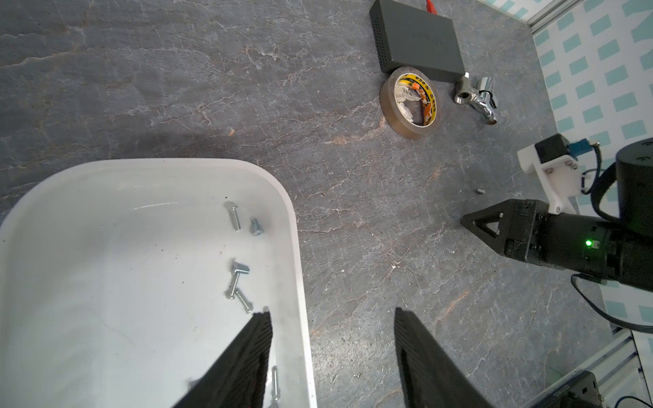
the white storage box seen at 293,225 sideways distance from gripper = 3 cm to the left
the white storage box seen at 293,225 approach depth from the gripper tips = 9 cm
